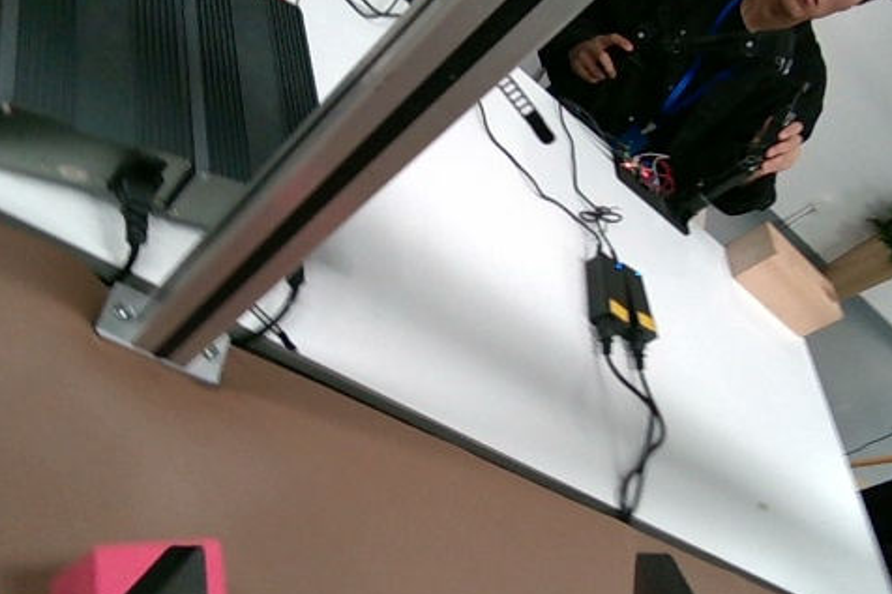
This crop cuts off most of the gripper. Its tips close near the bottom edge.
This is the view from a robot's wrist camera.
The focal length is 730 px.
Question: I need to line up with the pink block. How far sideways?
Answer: That's 0.158 metres left.

